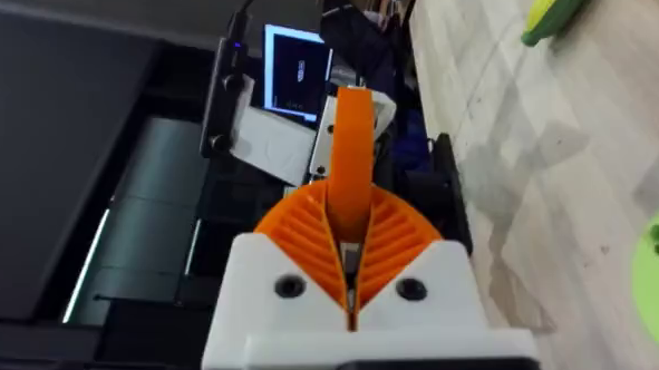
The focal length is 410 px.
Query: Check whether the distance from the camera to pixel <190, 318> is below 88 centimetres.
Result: Nope
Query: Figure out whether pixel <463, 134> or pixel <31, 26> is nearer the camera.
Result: Pixel <463, 134>
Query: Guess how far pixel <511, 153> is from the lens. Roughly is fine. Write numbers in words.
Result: Forty-one centimetres
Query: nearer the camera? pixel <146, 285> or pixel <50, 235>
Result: Pixel <50, 235>
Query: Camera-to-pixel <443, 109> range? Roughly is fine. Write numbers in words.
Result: Sixty-two centimetres
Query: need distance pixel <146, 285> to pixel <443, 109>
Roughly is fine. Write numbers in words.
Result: Three hundred forty-nine centimetres
